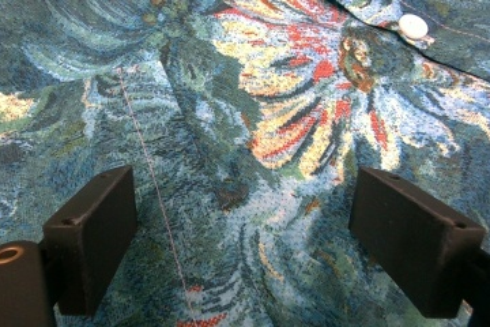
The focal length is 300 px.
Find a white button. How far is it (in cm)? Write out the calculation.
Position in the image: (413, 25)
Edge pixels: (402, 16), (423, 36)
Size in the image = sqrt((423 - 402)**2 + (36 - 16)**2) = 29 px
Real size ~ 1.3 cm
Distance = focal length * real size / size in the image = 300 * 1.3 / 29 = 13.4 cm
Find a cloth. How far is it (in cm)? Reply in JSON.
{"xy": [272, 94], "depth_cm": 12.1}
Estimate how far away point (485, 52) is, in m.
0.125
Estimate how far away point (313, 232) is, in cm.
10.3
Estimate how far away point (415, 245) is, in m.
0.066
